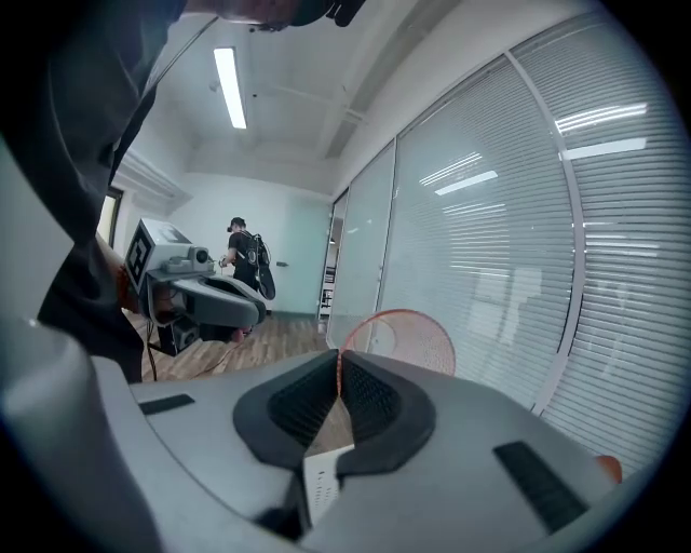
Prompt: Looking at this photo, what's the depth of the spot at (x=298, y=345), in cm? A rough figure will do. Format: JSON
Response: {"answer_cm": 211}

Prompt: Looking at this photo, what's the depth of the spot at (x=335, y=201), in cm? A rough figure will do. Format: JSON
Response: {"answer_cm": 295}

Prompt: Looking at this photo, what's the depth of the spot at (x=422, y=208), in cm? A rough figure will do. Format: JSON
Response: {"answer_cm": 92}

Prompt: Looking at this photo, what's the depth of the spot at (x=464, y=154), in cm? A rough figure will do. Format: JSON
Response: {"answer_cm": 62}

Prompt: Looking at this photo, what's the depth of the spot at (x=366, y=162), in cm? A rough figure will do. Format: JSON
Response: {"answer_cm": 173}

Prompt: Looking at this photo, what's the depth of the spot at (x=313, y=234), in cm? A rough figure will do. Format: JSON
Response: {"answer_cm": 306}

